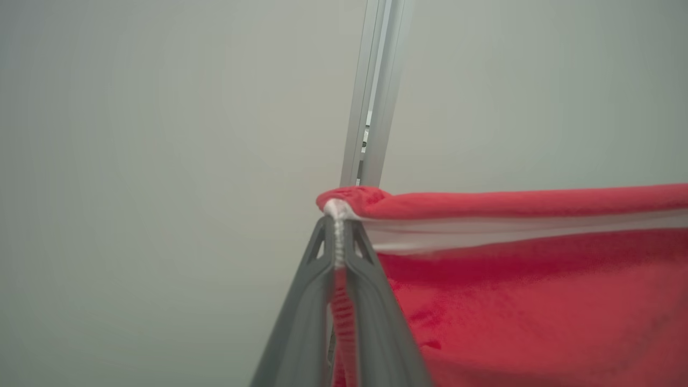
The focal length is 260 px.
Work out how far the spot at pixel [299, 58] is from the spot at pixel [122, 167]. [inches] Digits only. 12.0
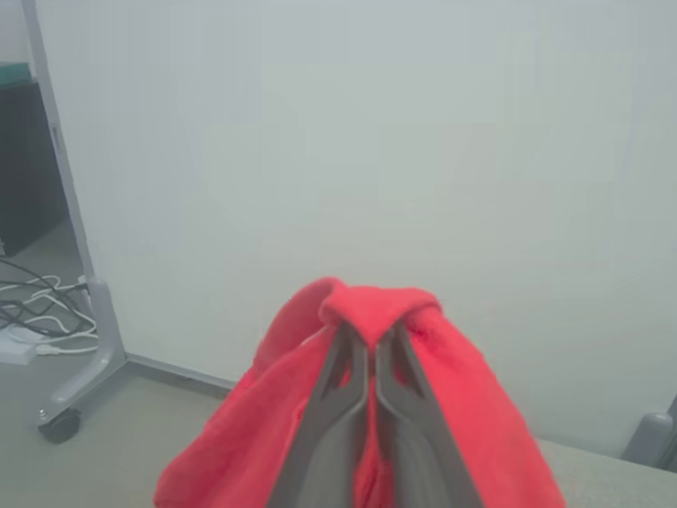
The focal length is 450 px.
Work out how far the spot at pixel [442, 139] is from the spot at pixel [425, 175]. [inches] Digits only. 1.8
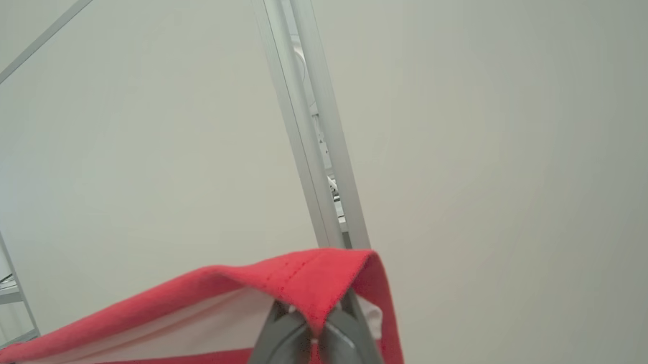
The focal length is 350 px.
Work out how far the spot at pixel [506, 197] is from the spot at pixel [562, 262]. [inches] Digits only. 3.8
